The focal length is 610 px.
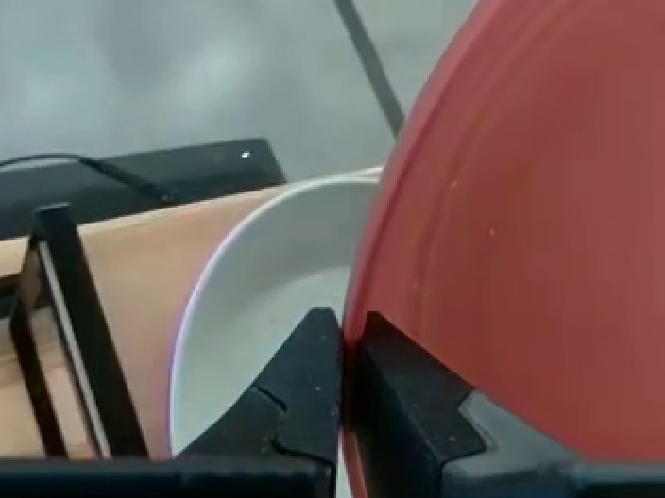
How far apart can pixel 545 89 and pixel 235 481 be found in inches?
3.96

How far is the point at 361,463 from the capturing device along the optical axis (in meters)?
0.092

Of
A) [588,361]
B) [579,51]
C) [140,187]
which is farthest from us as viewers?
[140,187]

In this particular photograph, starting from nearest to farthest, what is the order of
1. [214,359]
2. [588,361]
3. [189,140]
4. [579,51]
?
[579,51] < [588,361] < [214,359] < [189,140]

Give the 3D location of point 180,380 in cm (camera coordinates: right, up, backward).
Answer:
(-4.9, -4.2, -19.6)

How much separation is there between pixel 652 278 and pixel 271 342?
14.5 cm

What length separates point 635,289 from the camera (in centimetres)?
13.8

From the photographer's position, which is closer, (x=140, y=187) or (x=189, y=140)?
(x=140, y=187)

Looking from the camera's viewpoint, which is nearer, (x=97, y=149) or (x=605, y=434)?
(x=605, y=434)

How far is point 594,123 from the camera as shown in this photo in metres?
0.121

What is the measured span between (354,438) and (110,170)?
766 millimetres

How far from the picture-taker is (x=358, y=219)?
271 millimetres

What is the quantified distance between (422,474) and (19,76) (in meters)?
1.472

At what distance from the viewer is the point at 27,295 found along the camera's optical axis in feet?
0.965

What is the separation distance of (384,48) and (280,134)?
53.6 cm

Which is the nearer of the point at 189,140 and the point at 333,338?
the point at 333,338

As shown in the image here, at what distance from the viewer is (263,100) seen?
1597 millimetres

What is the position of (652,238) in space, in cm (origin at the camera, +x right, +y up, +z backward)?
(6.8, 0.2, -13.4)

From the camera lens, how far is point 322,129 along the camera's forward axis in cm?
166.2

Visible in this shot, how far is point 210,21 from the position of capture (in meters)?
1.603

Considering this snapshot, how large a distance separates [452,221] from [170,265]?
6.14 inches

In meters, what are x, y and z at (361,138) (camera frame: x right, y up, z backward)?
(0.079, 0.311, -1.723)

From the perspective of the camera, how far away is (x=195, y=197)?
2.725 feet
